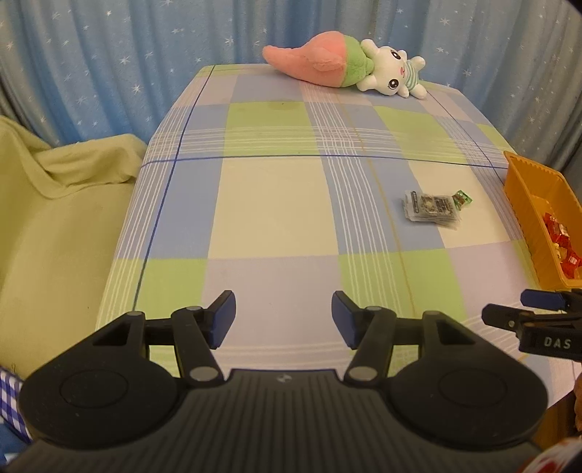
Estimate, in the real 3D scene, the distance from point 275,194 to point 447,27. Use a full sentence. The straight-line distance between point 275,194 and point 447,27 is 78.7 cm.
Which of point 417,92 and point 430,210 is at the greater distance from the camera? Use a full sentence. Out of point 417,92 and point 430,210, the one further from the camera is point 417,92.
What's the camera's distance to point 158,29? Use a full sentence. Measured from the camera, point 158,29 is 57.2 cm away.
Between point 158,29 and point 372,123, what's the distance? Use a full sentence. From point 158,29 to point 372,123 it is 67.3 cm.
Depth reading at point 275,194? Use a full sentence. The estimated depth of point 275,194 from the camera is 35.5 cm.
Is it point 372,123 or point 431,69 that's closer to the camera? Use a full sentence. In this photo, of point 372,123 and point 431,69, the one closer to the camera is point 372,123.
